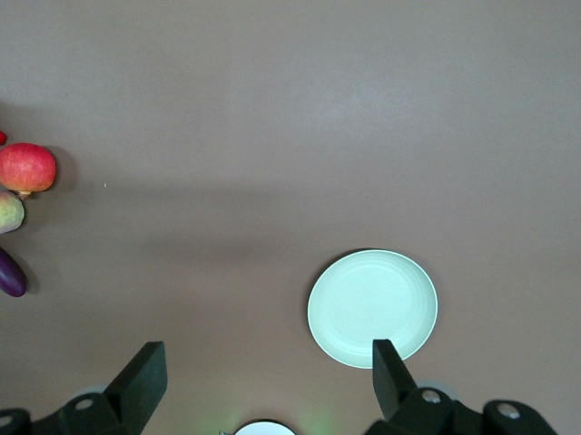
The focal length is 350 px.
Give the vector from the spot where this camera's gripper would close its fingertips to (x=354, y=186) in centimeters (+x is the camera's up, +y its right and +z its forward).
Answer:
(11.4, 11.3, 42.0)

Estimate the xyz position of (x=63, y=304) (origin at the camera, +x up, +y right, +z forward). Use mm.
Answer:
(-157, -422, 640)

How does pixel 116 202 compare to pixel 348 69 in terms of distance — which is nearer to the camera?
pixel 348 69

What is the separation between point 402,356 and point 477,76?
0.486 m

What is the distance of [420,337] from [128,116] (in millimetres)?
623

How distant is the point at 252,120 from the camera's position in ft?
1.846

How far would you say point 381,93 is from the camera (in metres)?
0.550

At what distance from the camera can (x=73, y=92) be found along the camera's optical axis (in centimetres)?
55.6

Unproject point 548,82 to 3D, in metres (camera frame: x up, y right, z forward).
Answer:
(0.213, 0.399, 0.542)

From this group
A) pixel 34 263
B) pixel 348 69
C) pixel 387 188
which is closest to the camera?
pixel 348 69

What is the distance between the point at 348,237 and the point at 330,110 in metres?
0.214

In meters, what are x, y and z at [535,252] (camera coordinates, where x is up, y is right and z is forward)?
(-0.058, 0.421, 0.604)

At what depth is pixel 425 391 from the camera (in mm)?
108

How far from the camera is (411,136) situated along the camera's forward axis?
564mm

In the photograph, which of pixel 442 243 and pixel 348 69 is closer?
pixel 348 69

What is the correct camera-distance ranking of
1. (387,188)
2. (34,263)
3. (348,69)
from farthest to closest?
(34,263), (387,188), (348,69)

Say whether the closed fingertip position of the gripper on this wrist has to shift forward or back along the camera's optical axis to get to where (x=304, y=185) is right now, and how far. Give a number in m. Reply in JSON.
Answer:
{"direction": "forward", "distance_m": 0.421}

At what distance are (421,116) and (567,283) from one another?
399 mm

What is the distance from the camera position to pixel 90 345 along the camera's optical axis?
659 mm

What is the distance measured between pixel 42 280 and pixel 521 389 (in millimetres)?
916

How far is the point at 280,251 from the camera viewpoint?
61.1cm

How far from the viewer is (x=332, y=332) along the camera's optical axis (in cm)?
63.2

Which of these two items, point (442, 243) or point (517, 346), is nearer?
point (442, 243)

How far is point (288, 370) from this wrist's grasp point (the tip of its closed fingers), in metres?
0.550

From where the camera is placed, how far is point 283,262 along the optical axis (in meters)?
0.616

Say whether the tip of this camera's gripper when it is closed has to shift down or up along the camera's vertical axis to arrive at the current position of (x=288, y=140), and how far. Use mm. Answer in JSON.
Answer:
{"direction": "up", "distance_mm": 188}

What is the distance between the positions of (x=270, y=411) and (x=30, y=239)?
546mm
